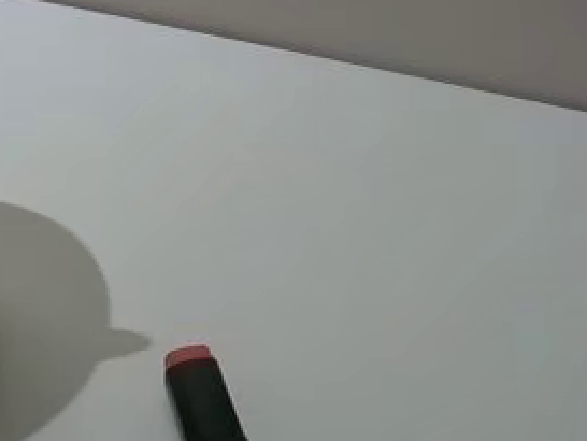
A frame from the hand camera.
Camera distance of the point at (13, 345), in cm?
21.8 cm
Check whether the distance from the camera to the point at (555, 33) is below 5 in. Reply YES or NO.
NO
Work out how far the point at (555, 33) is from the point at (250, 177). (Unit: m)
0.117 m
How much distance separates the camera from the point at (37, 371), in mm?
213 mm
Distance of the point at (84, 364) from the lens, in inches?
8.5 in
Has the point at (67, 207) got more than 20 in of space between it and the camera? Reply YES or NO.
NO
